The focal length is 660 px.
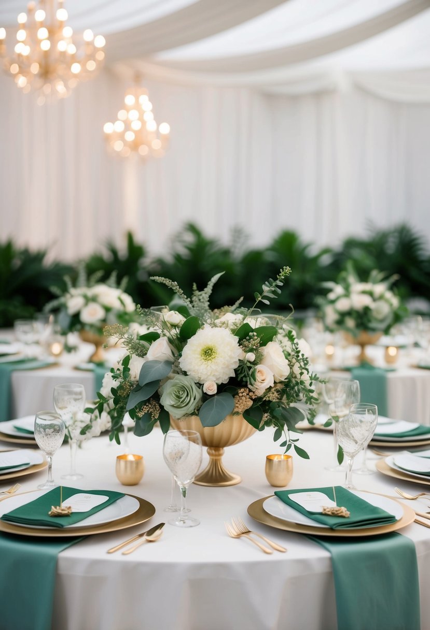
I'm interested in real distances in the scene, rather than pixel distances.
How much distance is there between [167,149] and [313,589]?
9738mm

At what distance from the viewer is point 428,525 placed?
145 centimetres

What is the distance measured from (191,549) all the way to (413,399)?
2249 millimetres

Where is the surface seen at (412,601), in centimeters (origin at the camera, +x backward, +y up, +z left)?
(-135, -58, -40)

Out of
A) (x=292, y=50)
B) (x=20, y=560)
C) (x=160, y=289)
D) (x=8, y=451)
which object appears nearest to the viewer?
(x=20, y=560)

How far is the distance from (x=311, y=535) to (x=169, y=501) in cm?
39

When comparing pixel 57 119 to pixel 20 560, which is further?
pixel 57 119

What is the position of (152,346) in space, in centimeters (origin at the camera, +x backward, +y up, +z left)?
(-163, -8, 15)

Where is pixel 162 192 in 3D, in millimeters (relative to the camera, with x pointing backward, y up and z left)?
(-10492, 1942, 829)

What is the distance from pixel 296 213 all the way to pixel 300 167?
74 cm

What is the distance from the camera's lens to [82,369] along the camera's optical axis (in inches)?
131

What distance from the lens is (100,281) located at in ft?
20.7

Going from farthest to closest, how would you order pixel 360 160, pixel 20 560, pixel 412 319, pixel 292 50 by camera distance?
pixel 360 160
pixel 292 50
pixel 412 319
pixel 20 560

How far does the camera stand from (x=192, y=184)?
1062 cm

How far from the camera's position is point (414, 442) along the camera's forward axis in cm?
210

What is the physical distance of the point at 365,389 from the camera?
129 inches

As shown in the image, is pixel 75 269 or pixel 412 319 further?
pixel 75 269

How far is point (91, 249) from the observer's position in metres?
9.42

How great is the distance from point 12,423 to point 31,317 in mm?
3421

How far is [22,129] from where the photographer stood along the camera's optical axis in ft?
27.3

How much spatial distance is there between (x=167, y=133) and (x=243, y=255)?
227 cm

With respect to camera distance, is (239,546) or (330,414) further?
(330,414)

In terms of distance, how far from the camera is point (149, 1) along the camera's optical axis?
7227 millimetres
